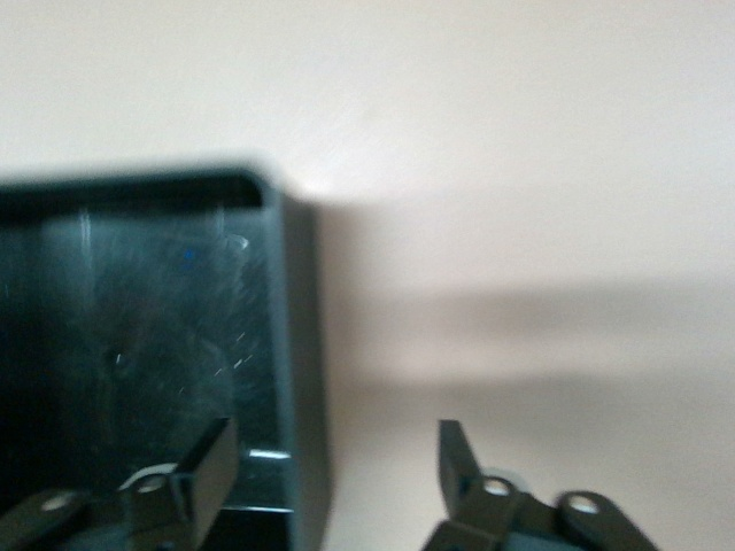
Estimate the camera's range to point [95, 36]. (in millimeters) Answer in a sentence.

Measured from the camera, point [95, 36] is 291 mm away.

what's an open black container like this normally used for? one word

storage

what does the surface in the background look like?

plain, pale and off-white

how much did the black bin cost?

can't tell from the photo

